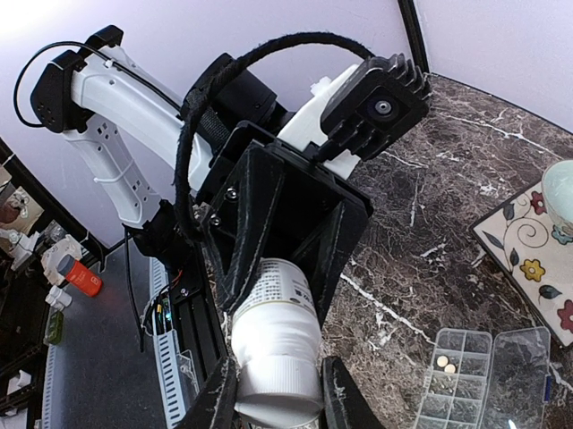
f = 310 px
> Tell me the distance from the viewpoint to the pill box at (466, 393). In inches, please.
Maybe 9.6 in.
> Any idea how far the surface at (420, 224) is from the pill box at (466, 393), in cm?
It comes to 24.5 cm.
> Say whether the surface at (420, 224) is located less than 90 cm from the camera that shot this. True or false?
true
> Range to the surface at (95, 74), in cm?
Looks like 23.8 cm.
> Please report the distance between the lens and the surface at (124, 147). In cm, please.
The surface at (124, 147) sits about 38.5 cm away.
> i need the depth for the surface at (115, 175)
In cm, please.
It's roughly 38.2 cm from the lens.
